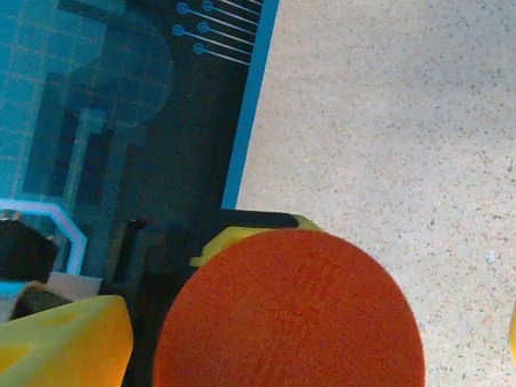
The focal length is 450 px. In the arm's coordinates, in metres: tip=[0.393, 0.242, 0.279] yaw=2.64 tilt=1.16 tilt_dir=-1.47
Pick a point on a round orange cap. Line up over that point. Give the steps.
Round orange cap: pixel (288, 336)
Where the gripper would land: (319, 318)
Gap right in the picture ≈ 0.008 m, ignoring height (the point only appears left of the landing spot because of the viewpoint)
Gap up in the picture ≈ -0.004 m
Picture right, in the arm's axes = (cos(yaw), sin(yaw)) = (cos(2.64), sin(2.64)) = (-0.877, 0.481)
Picture up, in the arm's axes = (-sin(yaw), cos(yaw)) = (-0.481, -0.877)
Move = gap right × picture right + gap up × picture up = 0.008 × (-0.877, 0.481) + (-0.004) × (-0.481, -0.877) = (-0.005, 0.007) m
New position = tip + move = (0.393, 0.242) + (-0.005, 0.007) = (0.388, 0.249) m
Distance to move = √((-0.005)² + 0.007²) = 0.009 m
Lined up before the move (within 0.02 m)? 0.009 < 0.02, so yes
